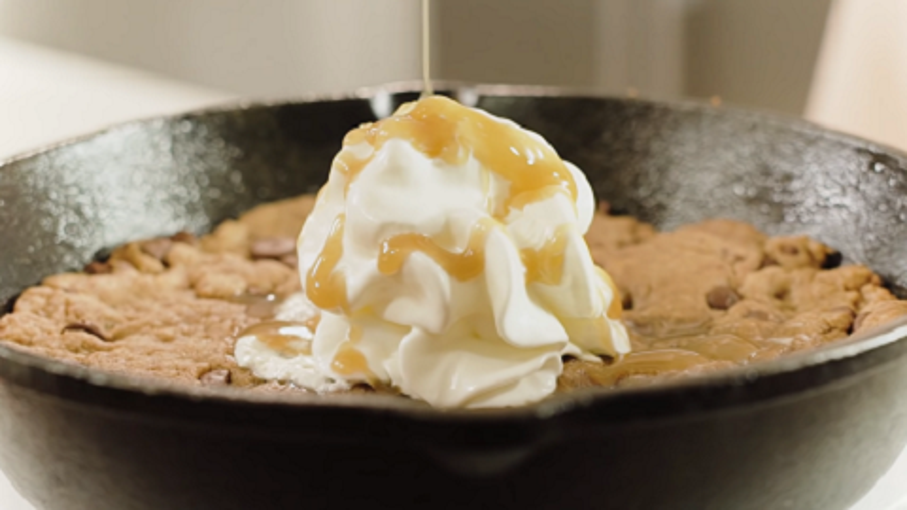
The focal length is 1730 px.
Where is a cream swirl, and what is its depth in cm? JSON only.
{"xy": [448, 263], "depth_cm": 38.6}
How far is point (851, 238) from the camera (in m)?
0.47
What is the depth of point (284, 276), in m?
0.49
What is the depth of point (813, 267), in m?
0.47
